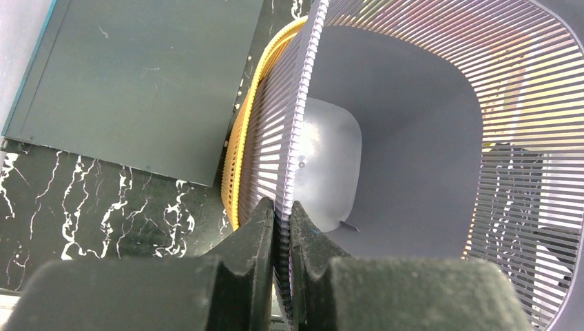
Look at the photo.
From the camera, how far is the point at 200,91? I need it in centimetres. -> The camera is 48.0 cm from the point at 200,91.
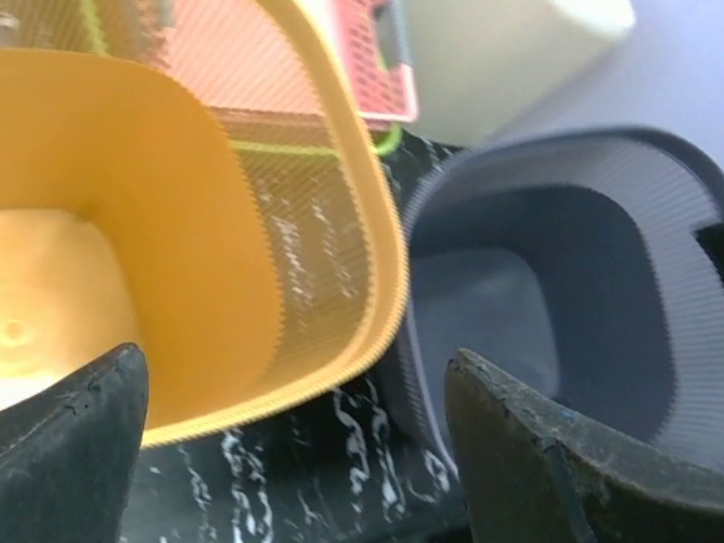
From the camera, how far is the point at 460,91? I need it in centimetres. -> The camera is 84.0 cm from the point at 460,91.
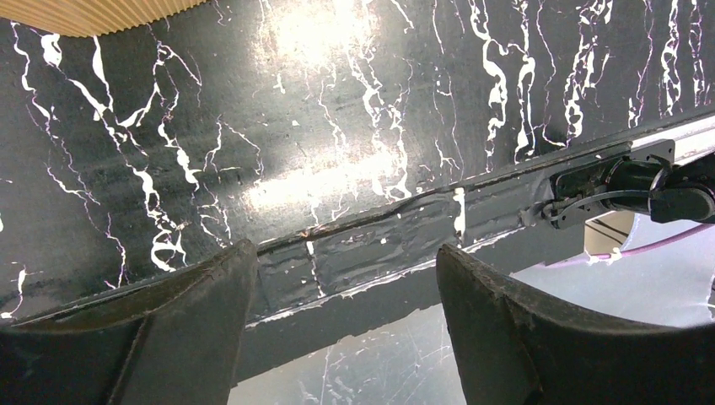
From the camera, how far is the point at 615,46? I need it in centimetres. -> The camera is 41.6 cm from the point at 615,46.
